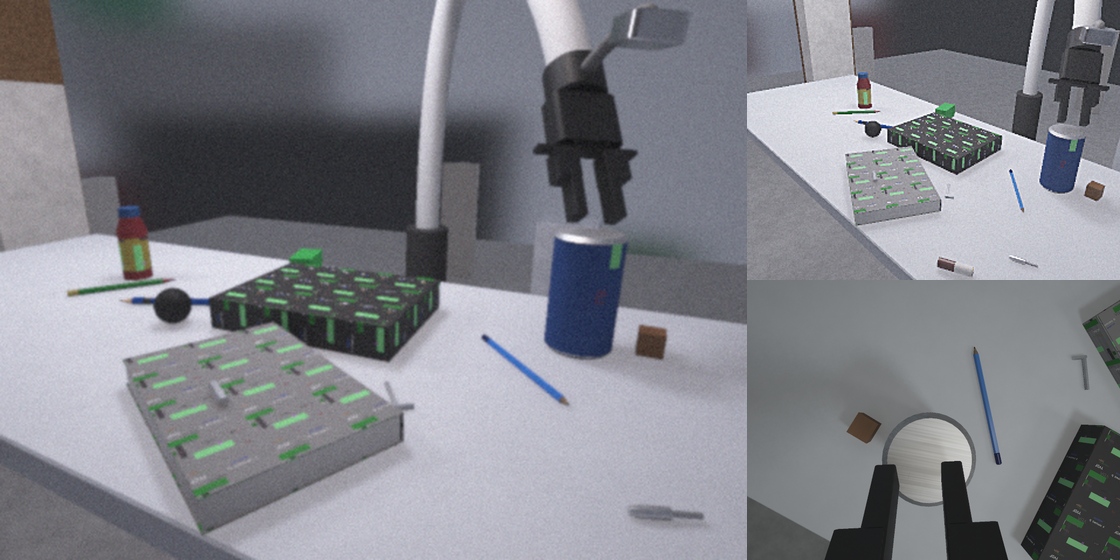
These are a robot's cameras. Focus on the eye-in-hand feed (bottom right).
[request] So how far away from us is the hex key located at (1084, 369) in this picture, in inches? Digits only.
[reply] 11.5
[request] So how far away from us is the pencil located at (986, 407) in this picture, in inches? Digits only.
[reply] 11.0
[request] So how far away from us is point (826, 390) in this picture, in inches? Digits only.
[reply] 10.7
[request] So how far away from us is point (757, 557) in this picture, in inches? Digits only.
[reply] 43.5
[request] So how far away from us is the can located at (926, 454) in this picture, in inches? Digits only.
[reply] 6.3
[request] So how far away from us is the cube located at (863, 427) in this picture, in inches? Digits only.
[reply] 9.9
